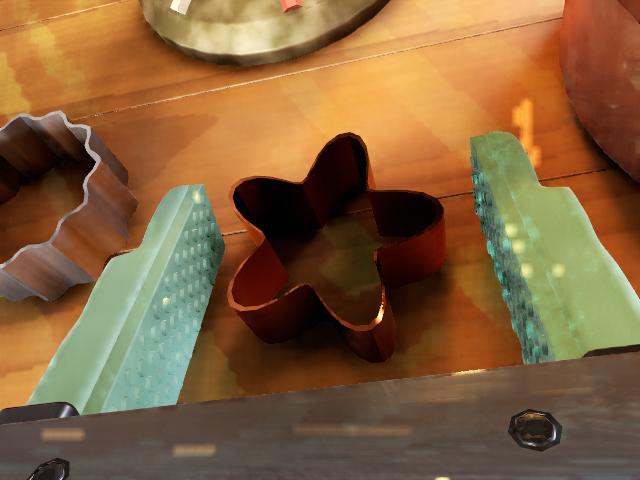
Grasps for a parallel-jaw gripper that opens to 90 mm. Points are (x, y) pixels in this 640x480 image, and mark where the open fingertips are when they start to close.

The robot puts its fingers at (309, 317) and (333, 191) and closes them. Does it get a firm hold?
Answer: No

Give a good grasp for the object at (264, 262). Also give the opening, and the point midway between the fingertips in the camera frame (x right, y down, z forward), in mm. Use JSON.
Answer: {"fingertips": [[205, 225], [491, 292]], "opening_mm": 77, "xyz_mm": [4, 4, 154]}

